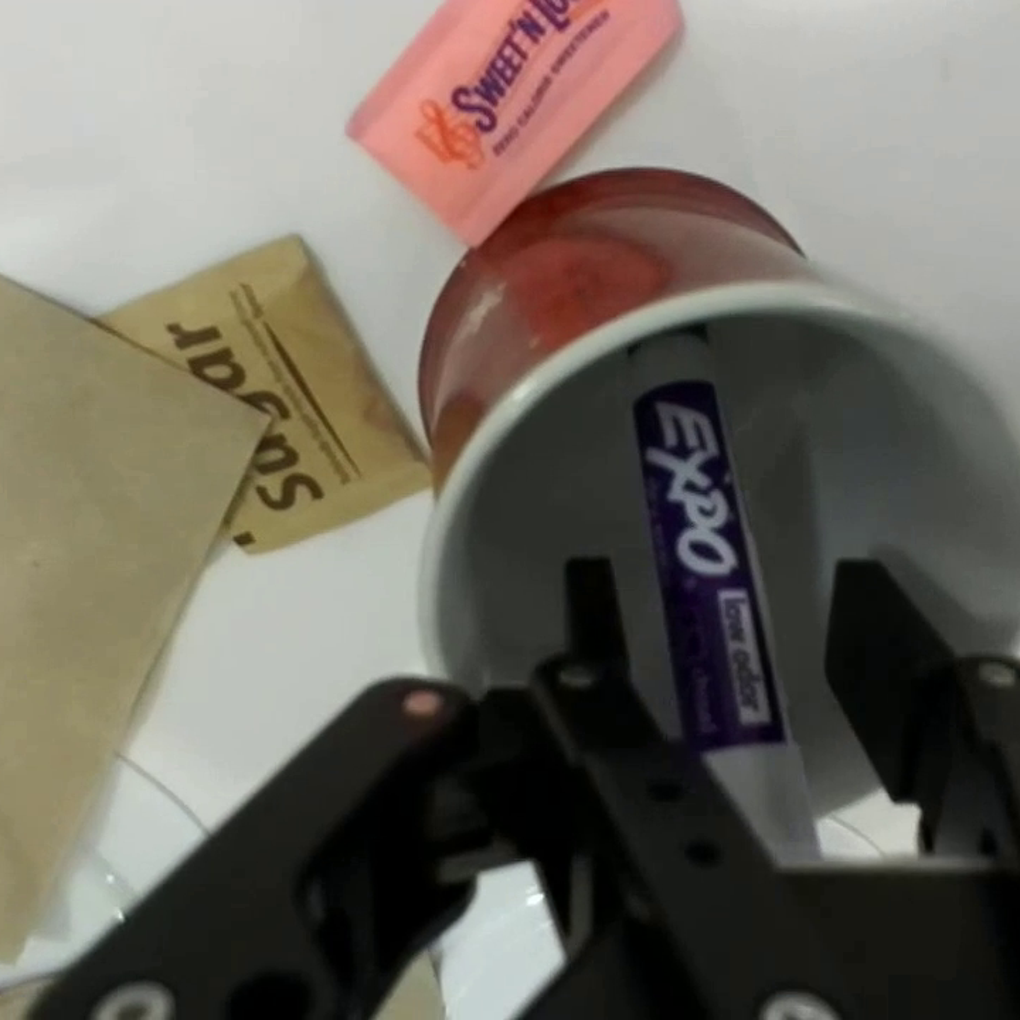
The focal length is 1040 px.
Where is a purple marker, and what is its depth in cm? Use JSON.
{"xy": [707, 551], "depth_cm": 17.0}
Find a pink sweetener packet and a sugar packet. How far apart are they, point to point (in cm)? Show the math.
Pink sweetener packet: pixel (510, 115), depth ≈ 19.3 cm
Sugar packet: pixel (284, 398), depth ≈ 22.1 cm
Difference across the image ≈ 7.0 cm
Depth difference = 22.1 − 19.3 = 2.8 cm
Straight-line distance = √(difference across the image² + depth difference²) = √(7.0² + 2.8²) = 7.5 cm
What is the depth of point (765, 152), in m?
0.208
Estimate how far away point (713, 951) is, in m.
0.074
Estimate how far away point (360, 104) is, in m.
0.193
